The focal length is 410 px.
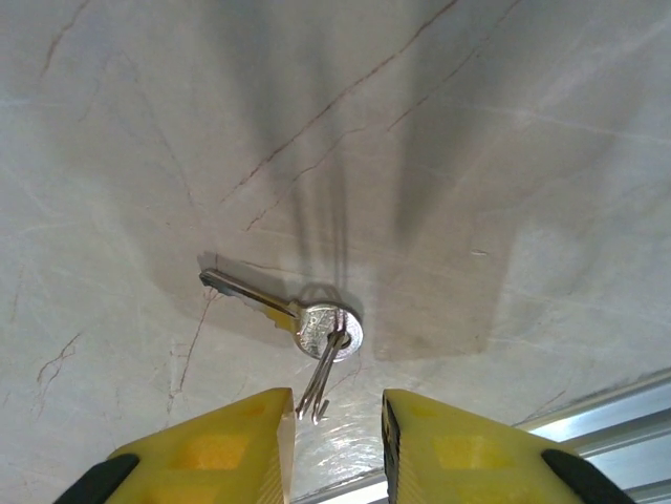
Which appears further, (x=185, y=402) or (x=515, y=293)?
(x=185, y=402)

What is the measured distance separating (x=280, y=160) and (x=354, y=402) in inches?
2.76

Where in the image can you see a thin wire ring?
(320, 380)

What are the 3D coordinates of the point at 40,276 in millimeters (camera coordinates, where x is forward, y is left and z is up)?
(102, 72, -6)

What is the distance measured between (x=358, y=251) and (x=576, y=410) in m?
0.07

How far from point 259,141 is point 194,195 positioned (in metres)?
0.02

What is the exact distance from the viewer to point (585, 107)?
0.07 metres

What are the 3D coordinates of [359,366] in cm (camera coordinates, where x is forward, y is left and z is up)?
(10.4, -0.7, -2.9)

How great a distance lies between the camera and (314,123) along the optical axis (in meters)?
0.07

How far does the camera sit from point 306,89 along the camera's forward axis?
2.72 inches

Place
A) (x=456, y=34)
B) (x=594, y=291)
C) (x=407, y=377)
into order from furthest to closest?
(x=407, y=377) > (x=594, y=291) > (x=456, y=34)

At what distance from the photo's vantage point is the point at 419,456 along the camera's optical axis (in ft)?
0.21

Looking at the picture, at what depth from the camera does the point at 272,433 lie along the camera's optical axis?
70 mm

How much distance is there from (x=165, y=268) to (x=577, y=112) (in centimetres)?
8.7

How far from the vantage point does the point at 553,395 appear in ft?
0.33

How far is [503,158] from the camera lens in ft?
0.23

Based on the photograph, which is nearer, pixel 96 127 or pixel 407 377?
pixel 96 127

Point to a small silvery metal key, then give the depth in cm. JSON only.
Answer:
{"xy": [274, 307], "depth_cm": 9.5}

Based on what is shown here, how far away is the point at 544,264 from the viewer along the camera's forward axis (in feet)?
0.27
